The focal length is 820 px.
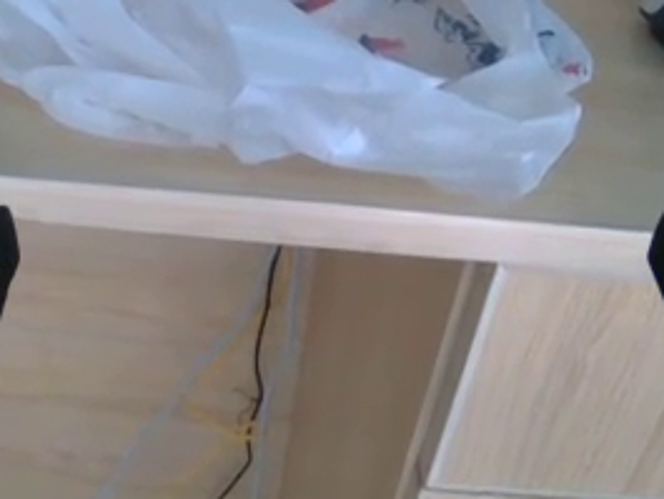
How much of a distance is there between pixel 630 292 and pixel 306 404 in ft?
1.72

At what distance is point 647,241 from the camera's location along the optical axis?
1.018 feet

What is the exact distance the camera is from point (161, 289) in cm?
91.0

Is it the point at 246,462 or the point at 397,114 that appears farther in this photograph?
the point at 246,462

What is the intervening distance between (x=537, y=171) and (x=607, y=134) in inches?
4.57

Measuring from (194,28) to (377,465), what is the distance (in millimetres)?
294

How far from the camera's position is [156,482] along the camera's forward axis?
108.7 cm

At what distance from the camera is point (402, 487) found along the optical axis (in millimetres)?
423

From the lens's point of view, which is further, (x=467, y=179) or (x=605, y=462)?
(x=605, y=462)

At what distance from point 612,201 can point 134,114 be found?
189mm

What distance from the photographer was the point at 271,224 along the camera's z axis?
1.018ft

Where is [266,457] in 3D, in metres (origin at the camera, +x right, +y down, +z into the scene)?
(-0.087, 0.269, 1.053)

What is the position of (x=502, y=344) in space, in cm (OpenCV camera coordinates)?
(7.0, 4.0, 34.7)

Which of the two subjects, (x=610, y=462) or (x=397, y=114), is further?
(x=610, y=462)

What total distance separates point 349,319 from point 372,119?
34.7 centimetres

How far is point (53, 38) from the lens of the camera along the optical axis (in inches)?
12.99

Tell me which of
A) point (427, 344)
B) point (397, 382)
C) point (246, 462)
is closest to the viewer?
point (427, 344)

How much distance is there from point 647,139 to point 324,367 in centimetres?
39.6

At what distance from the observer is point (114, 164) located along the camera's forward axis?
0.31 m

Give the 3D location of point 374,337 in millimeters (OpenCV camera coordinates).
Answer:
(24, 53, 495)

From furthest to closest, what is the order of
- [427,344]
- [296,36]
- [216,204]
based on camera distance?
[427,344]
[216,204]
[296,36]

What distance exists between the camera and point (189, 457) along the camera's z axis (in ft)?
3.48

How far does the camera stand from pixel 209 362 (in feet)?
3.18
